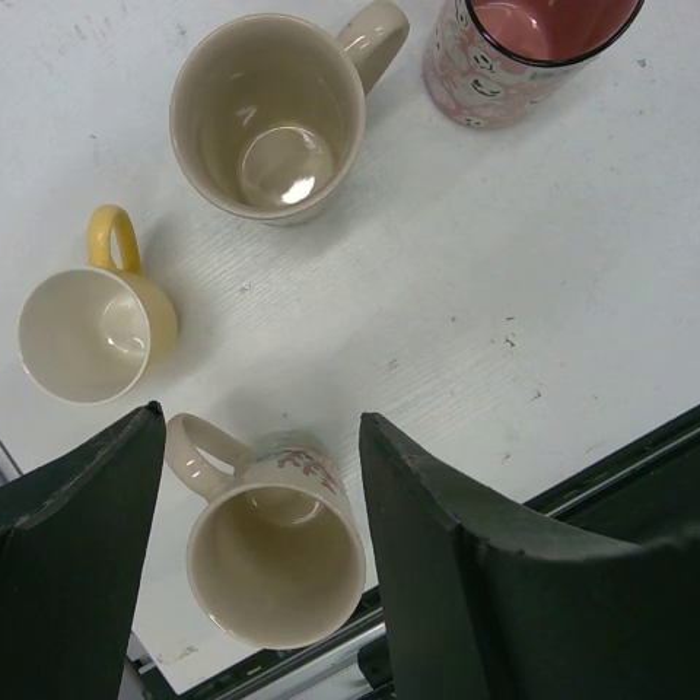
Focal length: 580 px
If the picture were mirrored horizontally, on which side of the yellow mug at (96, 324) would the pink mug at (499, 54) show up, right or left? Format: JSON -> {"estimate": "left"}
Turn this picture upside down. Is the beige cup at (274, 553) then on the left or right of the pink mug at (499, 54)? Format: JSON -> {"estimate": "right"}
If you tore the picture into two strips with a vertical tear separating the yellow mug at (96, 324) from the beige cup, which strip would the yellow mug at (96, 324) be on, the left or right strip? Format: JSON -> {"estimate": "left"}
Suppose the image is mirrored top-to-bottom; is the beige cup then positioned higher in it than the pink mug at (499, 54)? Format: JSON -> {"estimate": "yes"}
